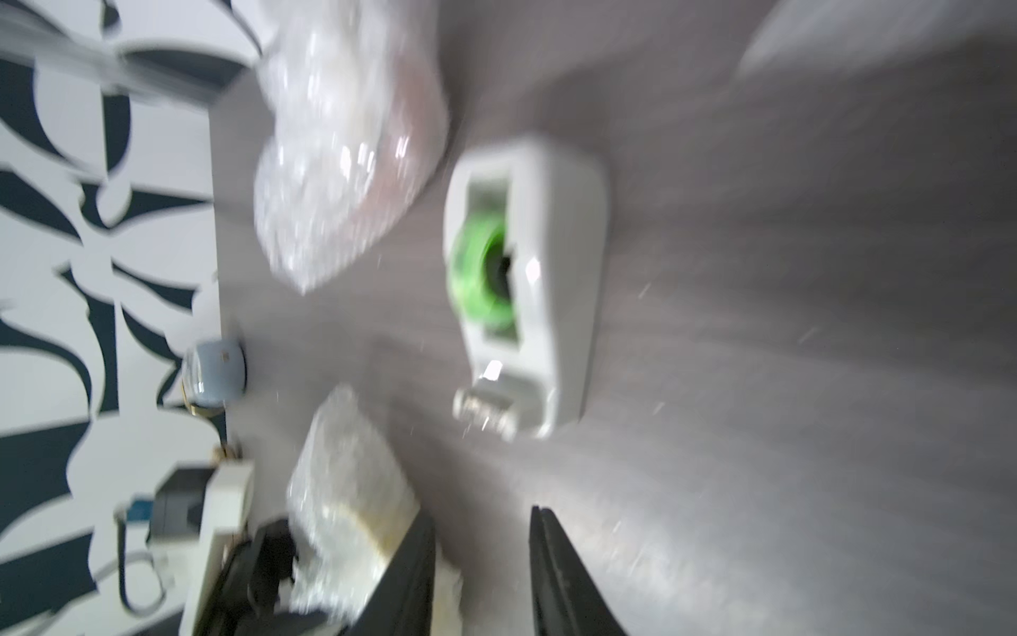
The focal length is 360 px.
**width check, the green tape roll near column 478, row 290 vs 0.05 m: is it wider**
No.

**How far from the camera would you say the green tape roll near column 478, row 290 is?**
14.1 cm.

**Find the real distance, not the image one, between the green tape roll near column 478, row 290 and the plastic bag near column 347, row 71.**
11.7 cm.

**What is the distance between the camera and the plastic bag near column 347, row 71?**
16.5 cm.

